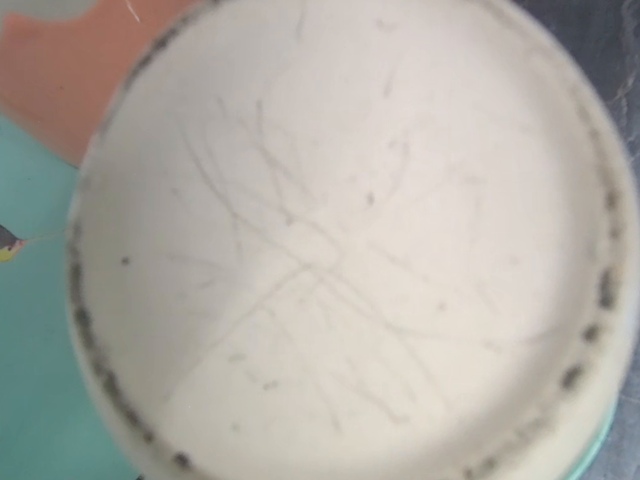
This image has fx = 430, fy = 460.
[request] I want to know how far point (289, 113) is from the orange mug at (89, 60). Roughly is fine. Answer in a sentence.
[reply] The distance of point (289, 113) from the orange mug at (89, 60) is about 98 millimetres.
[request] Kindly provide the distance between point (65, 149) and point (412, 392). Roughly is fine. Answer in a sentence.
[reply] As the crow flies, point (65, 149) to point (412, 392) is 153 millimetres.
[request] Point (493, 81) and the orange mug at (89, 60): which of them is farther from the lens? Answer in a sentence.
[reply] Comparing how far point (493, 81) and the orange mug at (89, 60) are from the camera, the farther is the orange mug at (89, 60).
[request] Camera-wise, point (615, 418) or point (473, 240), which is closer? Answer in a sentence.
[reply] Looking at point (615, 418) and point (473, 240), the camera sits closer to point (473, 240).
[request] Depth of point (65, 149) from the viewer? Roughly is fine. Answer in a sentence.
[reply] From the look of it, point (65, 149) is 155 millimetres from the camera.
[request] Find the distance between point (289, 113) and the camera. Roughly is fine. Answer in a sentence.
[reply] The distance from the camera to point (289, 113) is 59 millimetres.
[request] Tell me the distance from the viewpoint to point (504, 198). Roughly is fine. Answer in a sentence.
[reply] The estimated depth of point (504, 198) from the camera is 52 millimetres.
